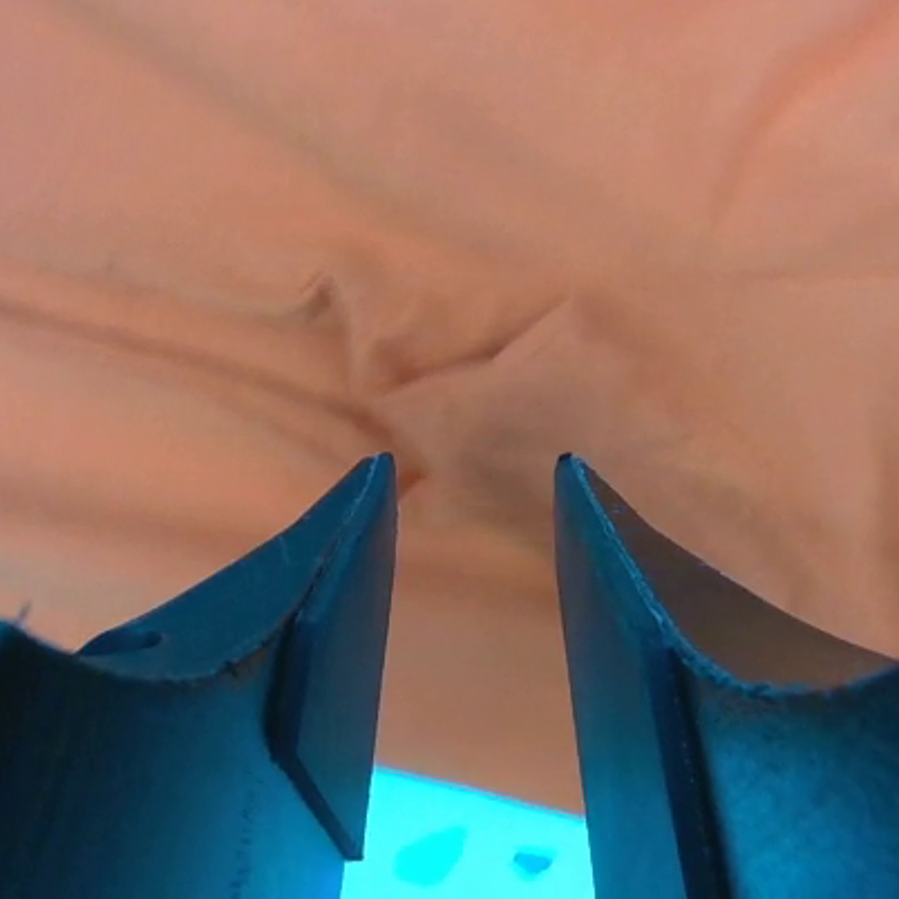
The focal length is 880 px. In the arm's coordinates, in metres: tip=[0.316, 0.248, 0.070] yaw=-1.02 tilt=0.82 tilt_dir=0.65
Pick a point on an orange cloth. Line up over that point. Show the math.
Orange cloth: pixel (202, 166)
Going straight down, the gripper lands at: (503, 437)
Gap right in the picture ≈ -0.070 m
Gap up in the picture ≈ 0.063 m
Picture right, in the arm's axes = (cos(yaw), sin(yaw)) = (cos(-1.02), sin(-1.02)) = (0.523, -0.852)
Picture up, in the arm's axes = (-sin(yaw), cos(yaw)) = (0.852, 0.523)
Move = gap right × picture right + gap up × picture up = -0.070 × (0.523, -0.852) + 0.063 × (0.852, 0.523) = (0.017, 0.093) m
Goal = tip + move = (0.316, 0.248) + (0.017, 0.093) = (0.333, 0.341) m
Length of the move = √(0.017² + 0.093²) = 0.095 m
Already lined up (within 0.02 m)? 0.095 ≥ 0.02, so no
